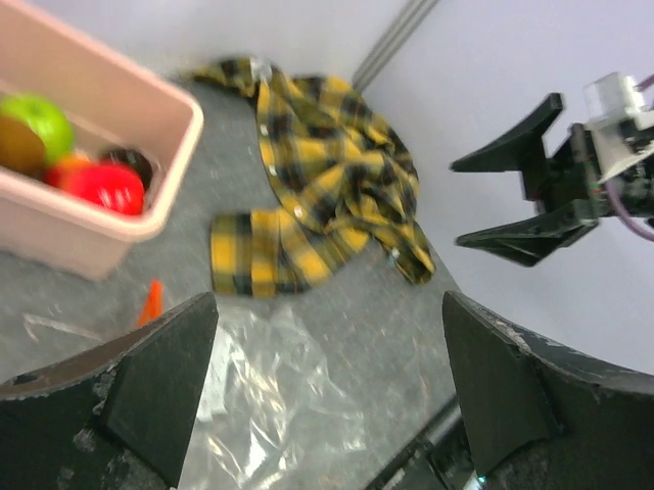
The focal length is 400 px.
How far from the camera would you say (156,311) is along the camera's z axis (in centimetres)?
41.3

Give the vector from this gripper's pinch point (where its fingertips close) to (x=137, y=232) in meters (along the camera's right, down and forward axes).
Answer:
(-0.165, -0.030, 0.190)

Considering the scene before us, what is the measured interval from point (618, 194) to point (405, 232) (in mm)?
448

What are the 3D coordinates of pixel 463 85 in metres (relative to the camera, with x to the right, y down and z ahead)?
(0.281, -0.344, 0.855)

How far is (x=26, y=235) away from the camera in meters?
0.358

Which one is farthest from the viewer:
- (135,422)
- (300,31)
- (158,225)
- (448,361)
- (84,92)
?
(300,31)

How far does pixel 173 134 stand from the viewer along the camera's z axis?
485 mm

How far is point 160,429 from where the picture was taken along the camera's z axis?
0.328ft

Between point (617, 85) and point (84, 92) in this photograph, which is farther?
point (84, 92)

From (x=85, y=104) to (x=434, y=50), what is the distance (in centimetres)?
71.9

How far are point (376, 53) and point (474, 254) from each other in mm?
532

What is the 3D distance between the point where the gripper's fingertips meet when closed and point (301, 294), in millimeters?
465

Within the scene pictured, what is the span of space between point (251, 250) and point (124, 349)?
1.572ft

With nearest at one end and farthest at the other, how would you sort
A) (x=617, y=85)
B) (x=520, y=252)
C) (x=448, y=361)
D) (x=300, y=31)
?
(x=617, y=85) → (x=520, y=252) → (x=448, y=361) → (x=300, y=31)

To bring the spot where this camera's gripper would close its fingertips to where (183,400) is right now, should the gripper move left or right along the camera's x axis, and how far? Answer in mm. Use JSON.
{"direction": "left", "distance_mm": 41}

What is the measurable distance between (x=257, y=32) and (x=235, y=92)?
11.7 centimetres

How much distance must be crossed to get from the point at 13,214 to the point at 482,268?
32.35 inches

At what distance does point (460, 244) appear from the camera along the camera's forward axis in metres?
0.402

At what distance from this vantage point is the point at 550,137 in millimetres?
763

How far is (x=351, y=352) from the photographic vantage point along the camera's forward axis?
23.80 inches

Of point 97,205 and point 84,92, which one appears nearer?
point 97,205

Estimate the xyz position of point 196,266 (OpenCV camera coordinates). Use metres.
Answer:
(-0.180, 0.030, 0.525)

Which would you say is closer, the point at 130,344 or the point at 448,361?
the point at 130,344

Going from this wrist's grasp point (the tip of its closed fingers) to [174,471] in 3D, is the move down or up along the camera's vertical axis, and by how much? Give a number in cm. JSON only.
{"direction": "down", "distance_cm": 4.3}

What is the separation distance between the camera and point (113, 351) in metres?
0.089

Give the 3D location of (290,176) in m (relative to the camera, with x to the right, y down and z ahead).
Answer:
(-0.077, -0.124, 0.726)

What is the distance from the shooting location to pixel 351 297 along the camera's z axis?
66.8 cm
